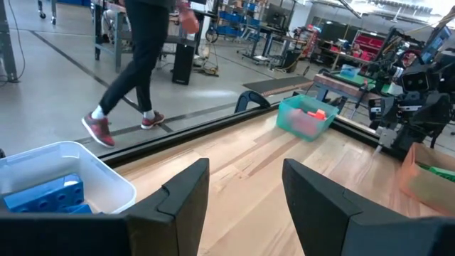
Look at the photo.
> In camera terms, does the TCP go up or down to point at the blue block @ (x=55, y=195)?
Down.
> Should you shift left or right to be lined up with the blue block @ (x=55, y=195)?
Left.
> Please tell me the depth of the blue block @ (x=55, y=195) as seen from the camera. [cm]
Approx. 23.5 cm.
